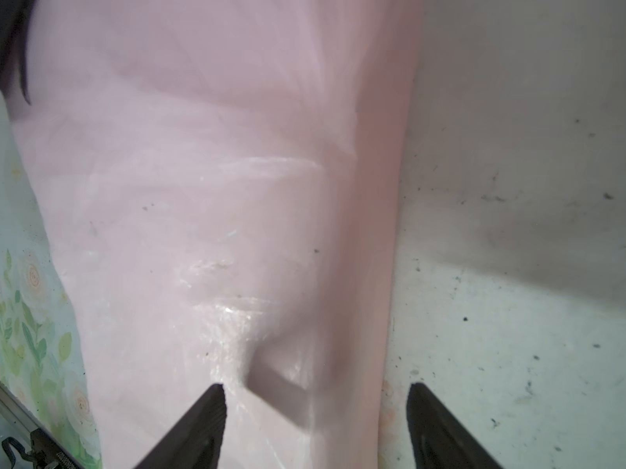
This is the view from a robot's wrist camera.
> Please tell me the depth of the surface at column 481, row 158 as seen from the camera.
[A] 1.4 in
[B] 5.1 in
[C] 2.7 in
[B] 5.1 in
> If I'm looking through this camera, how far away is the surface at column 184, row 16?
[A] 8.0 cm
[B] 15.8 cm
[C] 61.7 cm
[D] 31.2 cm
[A] 8.0 cm
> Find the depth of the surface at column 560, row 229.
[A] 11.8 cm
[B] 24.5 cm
[A] 11.8 cm
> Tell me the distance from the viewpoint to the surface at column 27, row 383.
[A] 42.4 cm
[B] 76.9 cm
[A] 42.4 cm
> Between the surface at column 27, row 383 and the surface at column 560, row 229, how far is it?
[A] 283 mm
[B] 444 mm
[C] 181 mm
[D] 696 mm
[D] 696 mm
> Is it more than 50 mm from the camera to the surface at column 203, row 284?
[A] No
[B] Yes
[B] Yes
